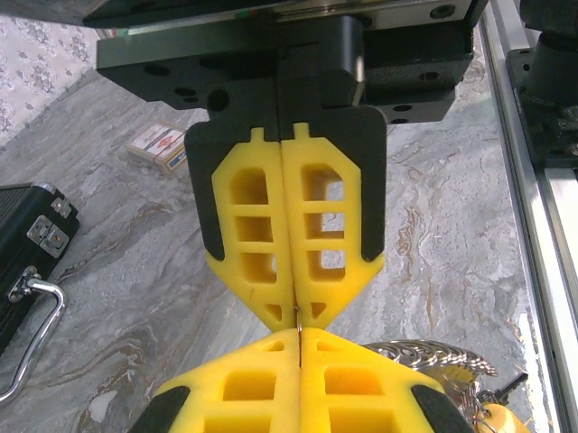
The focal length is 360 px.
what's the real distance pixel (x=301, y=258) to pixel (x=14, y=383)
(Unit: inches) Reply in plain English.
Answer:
The segment joining pixel (x=301, y=258) and pixel (x=14, y=383) has a length of 12.2 inches.
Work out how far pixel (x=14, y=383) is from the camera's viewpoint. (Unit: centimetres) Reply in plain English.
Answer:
The range from the camera to pixel (x=14, y=383) is 27.6 centimetres.
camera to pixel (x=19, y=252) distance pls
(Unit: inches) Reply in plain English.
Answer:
The depth of pixel (x=19, y=252) is 12.6 inches.
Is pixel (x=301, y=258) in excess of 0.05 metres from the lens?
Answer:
yes
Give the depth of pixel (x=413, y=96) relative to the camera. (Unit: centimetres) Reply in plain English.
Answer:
The range from the camera to pixel (x=413, y=96) is 11.9 centimetres.
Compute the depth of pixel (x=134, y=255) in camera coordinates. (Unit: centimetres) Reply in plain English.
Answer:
The camera is separated from pixel (x=134, y=255) by 35.0 centimetres.
